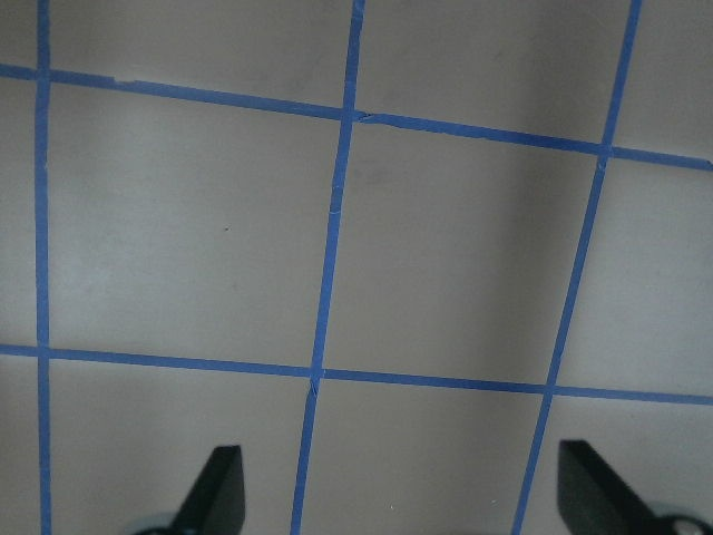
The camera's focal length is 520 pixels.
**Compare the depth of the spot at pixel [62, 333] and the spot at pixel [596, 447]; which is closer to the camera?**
The spot at pixel [62, 333].

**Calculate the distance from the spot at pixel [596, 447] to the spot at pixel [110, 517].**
50.3cm.

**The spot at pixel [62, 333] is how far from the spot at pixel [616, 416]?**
55.0cm.

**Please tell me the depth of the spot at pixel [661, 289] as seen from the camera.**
51.3cm.

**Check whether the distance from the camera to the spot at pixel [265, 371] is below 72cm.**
Yes.

